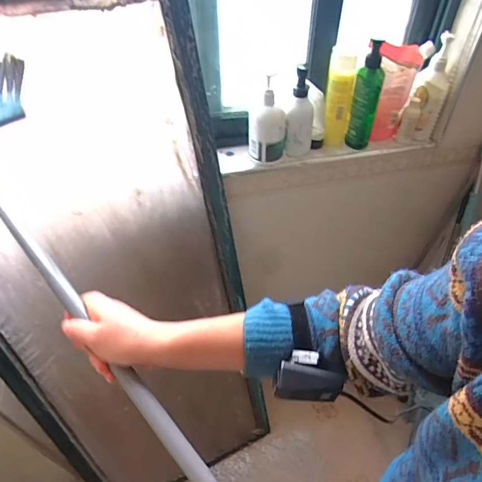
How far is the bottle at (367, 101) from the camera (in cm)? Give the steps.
Edges: (377, 39), (355, 150)
Real size: about 25.9 cm
Size in pixels = sqrt((377 - 355)^2 + (150 - 39)^2) = 113 px
Focal length: about 390 px
Distance = focal length * real size / size in pixels = 390 * 25.9 / 113 = 89.4 cm
